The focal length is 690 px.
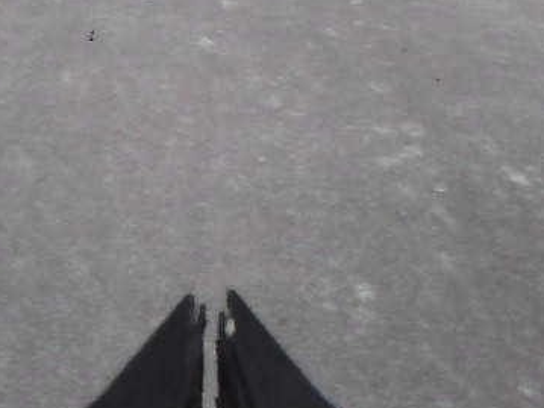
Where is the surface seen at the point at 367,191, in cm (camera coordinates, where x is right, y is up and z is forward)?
(4.9, 0.7, 36.1)

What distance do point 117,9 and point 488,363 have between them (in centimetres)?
34.0

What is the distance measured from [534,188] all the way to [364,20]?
21.5 centimetres

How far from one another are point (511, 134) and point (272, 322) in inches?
9.26

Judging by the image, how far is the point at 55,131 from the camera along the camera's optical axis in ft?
1.15

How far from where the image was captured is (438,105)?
452 millimetres

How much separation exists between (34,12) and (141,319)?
0.915ft

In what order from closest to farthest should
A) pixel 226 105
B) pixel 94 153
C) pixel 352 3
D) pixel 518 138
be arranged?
pixel 94 153 < pixel 226 105 < pixel 518 138 < pixel 352 3

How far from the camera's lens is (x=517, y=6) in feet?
2.06

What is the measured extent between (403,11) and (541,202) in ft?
0.82

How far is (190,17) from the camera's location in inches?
19.36

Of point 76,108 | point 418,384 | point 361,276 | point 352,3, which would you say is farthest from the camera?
point 352,3

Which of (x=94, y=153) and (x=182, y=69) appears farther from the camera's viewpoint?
(x=182, y=69)

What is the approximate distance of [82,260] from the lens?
0.28 metres

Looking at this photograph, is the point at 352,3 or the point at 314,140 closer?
the point at 314,140

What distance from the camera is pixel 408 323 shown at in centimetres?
29.3

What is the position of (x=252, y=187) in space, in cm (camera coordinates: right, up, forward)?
(-1.0, 0.8, 34.5)

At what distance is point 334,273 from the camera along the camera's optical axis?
308 millimetres

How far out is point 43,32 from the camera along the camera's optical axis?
43.1cm

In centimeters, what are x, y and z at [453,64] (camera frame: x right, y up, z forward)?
(13.0, 10.1, 50.5)

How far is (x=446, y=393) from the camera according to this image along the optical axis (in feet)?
0.88

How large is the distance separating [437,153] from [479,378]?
158 millimetres

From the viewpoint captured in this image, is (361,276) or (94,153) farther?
(94,153)
